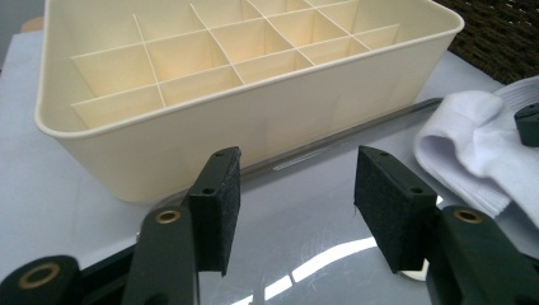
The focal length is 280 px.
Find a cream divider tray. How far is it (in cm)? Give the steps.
Pixel: (181, 79)
Edges: (38, 101), (412, 101)
Span in the image = 412 - 38 = 374 px
True span ≈ 27.0 cm
Distance from the camera = focal length × true span / span in the image = 280 × 27.0 / 374 = 20.2 cm
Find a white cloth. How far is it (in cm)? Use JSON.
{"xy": [470, 151], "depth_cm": 19.2}
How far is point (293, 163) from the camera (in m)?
0.215
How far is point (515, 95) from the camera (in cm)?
24.1
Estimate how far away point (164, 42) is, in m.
0.239
